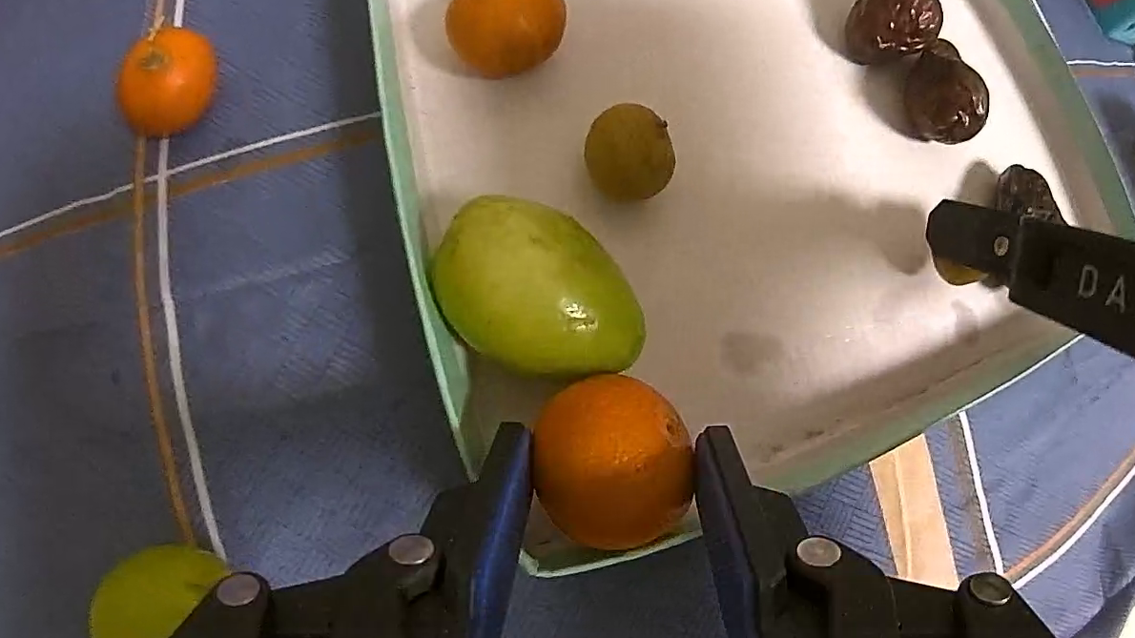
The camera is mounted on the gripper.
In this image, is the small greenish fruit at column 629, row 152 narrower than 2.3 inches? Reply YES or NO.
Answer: YES
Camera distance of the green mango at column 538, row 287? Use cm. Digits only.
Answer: 12.1
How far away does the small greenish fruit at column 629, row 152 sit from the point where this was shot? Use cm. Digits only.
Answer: 14.9
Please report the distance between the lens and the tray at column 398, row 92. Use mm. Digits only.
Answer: 145
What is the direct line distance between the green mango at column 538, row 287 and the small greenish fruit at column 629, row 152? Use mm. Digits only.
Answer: 49
